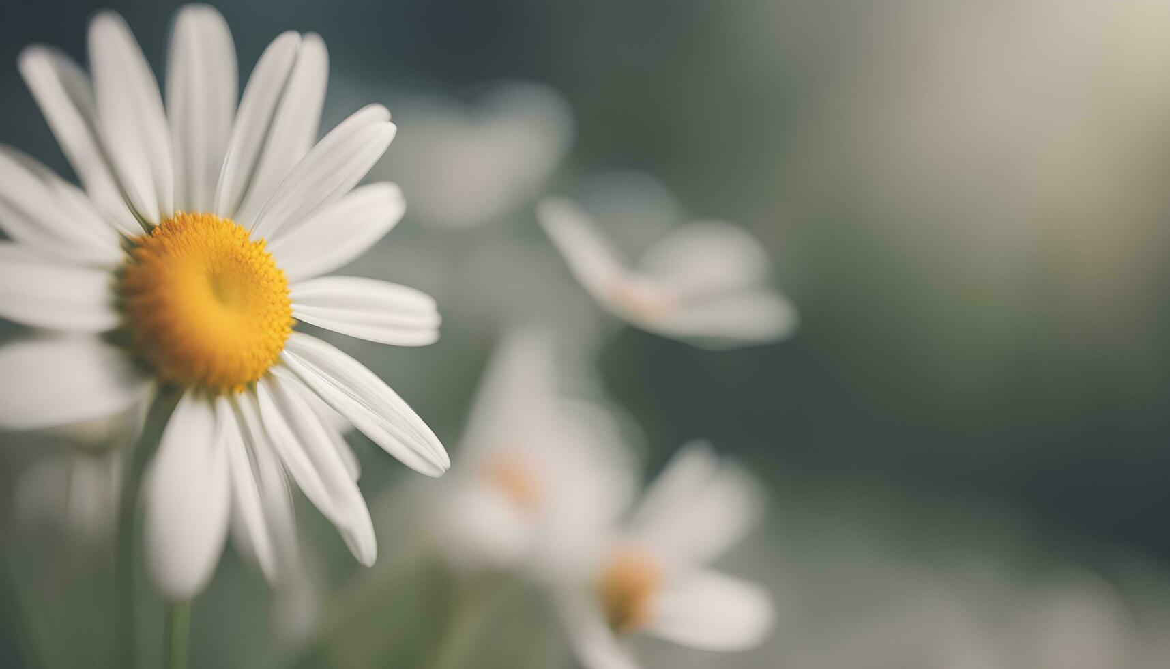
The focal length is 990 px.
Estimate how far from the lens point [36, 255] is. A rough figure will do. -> 7 centimeters or so.
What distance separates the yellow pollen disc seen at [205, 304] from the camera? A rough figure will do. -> It's 7 centimeters away.
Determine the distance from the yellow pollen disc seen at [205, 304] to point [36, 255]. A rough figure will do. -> It's about 1 centimeter.
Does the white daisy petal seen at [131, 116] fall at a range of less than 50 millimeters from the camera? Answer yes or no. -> no
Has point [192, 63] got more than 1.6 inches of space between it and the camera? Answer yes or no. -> yes
